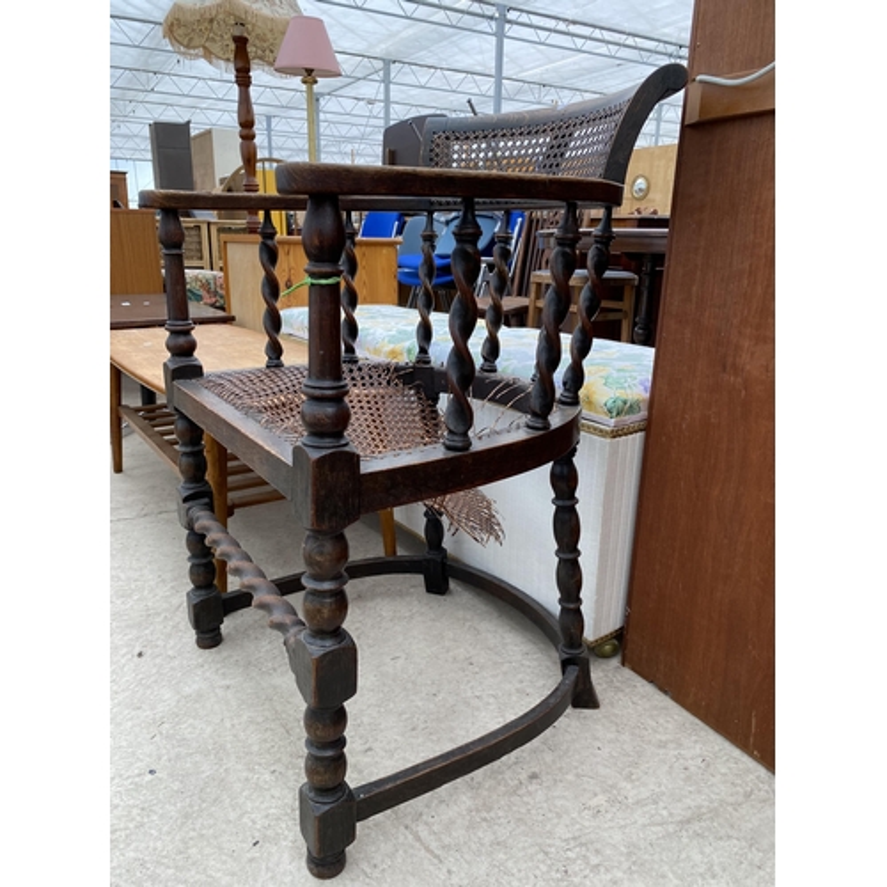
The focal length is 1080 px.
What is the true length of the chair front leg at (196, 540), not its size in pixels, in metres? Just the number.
0.38
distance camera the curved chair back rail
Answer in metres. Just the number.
1.58
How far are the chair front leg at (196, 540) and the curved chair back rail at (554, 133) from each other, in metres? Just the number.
0.85
